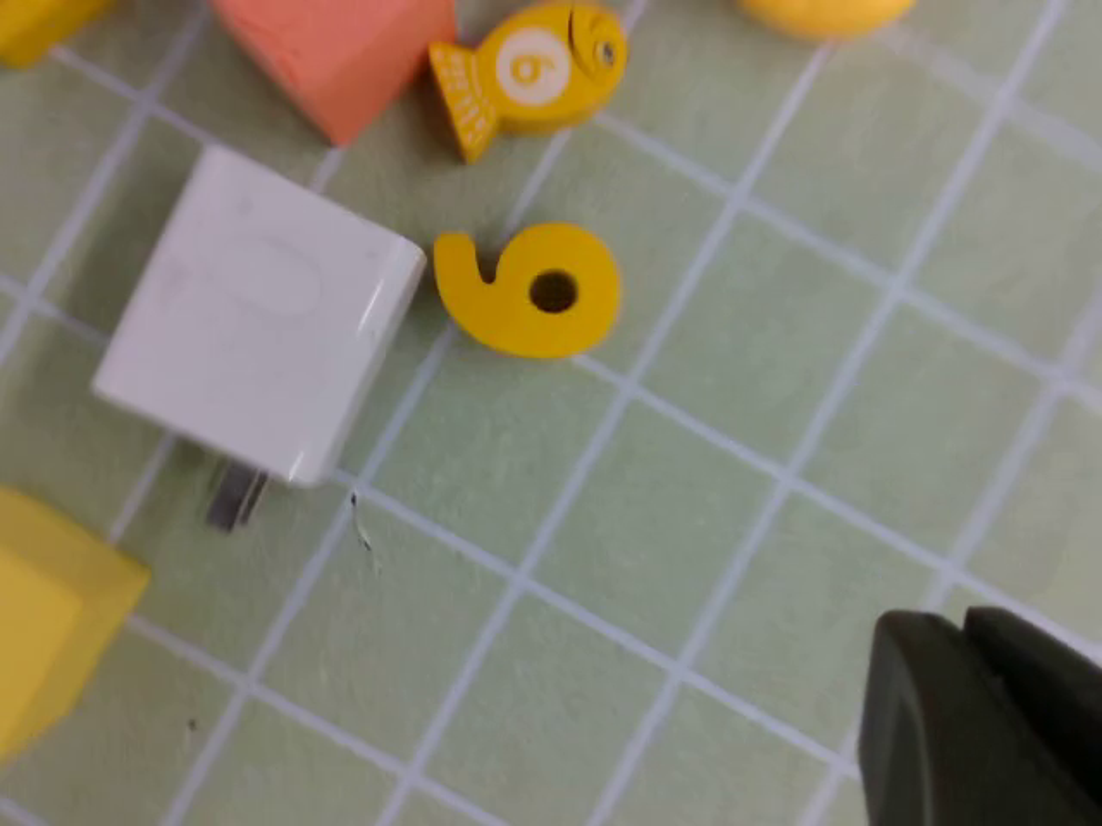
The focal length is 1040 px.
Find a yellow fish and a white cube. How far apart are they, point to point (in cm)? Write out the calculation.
Yellow fish: at (526, 71), depth ≈ 21.8 cm
White cube: at (260, 336), depth ≈ 19.8 cm
Offset across the image ≈ 7.5 cm
Depth offset = 21.8 - 19.8 = 2.0 cm
Distance = √(offset across the image² + depth offset²) = √(7.5² + 2.0²) = 7.8 cm
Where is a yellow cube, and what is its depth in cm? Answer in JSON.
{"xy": [43, 610], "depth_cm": 19.1}
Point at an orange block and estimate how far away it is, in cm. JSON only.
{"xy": [336, 52], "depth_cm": 19.9}
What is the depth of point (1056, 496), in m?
0.234
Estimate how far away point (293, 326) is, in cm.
19.9
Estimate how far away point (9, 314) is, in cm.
22.6
